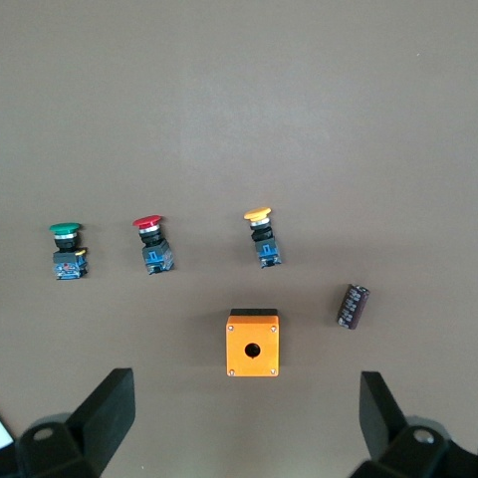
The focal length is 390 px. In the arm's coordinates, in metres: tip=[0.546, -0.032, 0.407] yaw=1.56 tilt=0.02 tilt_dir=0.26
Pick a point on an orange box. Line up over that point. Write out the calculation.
Orange box: pixel (252, 331)
Spot straight below the gripper: (264, 246)
Gap right in the image: about -0.018 m
Gap up in the image: about -0.113 m
Image right, in the arm's axes = (cos(yaw), sin(yaw)) = (cos(1.56), sin(1.56)) = (0.011, 1.000)
Image up, in the arm's axes = (-sin(yaw), cos(yaw)) = (-1.000, 0.011)
Move = gap right * image right + gap up * image up = -0.018 * (0.011, 1.000) + (-0.113) * (-1.000, 0.011) = (0.113, -0.019) m
New position = tip + move = (0.546, -0.032) + (0.113, -0.019) = (0.659, -0.051) m
Length of the move = sqrt(0.113^2 + (-0.019)^2) = 0.115 m
Lined up before the move (within 0.02 m)? 0.115 >= 0.02, so no
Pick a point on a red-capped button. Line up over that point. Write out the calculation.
Red-capped button: pixel (144, 223)
Spot straight below the gripper: (264, 246)
Gap right in the image: about -0.163 m
Gap up in the image: about 0.035 m
Image right, in the arm's axes = (cos(yaw), sin(yaw)) = (cos(1.56), sin(1.56)) = (0.011, 1.000)
Image up, in the arm's axes = (-sin(yaw), cos(yaw)) = (-1.000, 0.011)
Move = gap right * image right + gap up * image up = -0.163 * (0.011, 1.000) + 0.035 * (-1.000, 0.011) = (-0.037, -0.163) m
New position = tip + move = (0.546, -0.032) + (-0.037, -0.163) = (0.509, -0.195) m
Length of the move = sqrt((-0.037)^2 + (-0.163)^2) = 0.167 m
Lined up before the move (within 0.02 m)? 0.167 >= 0.02, so no
